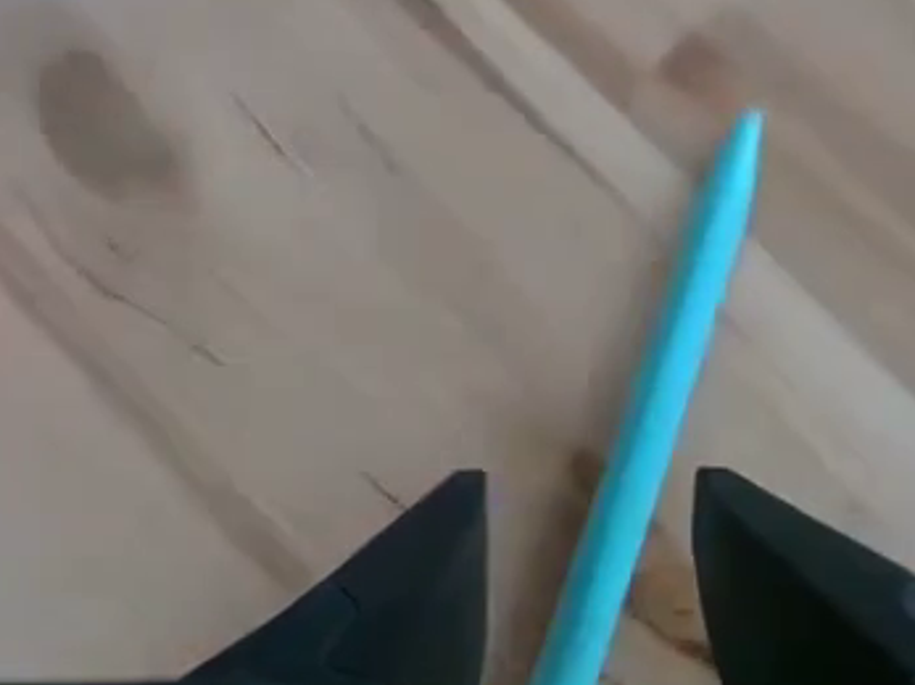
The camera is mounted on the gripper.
What forward advance puts the fingertips level with the teal pen at (642,438) in m? 0.023 m
Relative to the gripper, how far over to the left or right is the teal pen at (642,438) in m? Right: 0.008 m
